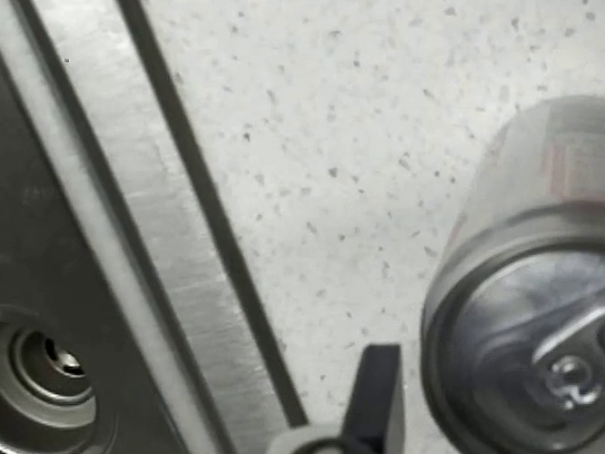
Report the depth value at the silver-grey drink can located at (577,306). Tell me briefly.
The silver-grey drink can located at (577,306) is at a depth of 13 centimetres.

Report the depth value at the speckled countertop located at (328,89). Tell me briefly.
The speckled countertop located at (328,89) is at a depth of 24 centimetres.

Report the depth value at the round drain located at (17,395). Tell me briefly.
The round drain located at (17,395) is at a depth of 53 centimetres.

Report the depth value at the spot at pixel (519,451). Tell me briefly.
The spot at pixel (519,451) is at a depth of 14 centimetres.

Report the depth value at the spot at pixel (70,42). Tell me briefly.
The spot at pixel (70,42) is at a depth of 25 centimetres.

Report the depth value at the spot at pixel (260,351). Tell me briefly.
The spot at pixel (260,351) is at a depth of 27 centimetres.

